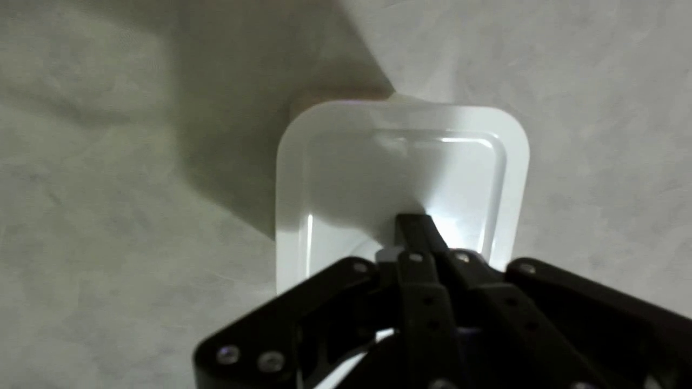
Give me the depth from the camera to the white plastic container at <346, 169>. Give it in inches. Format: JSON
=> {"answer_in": 6.3}
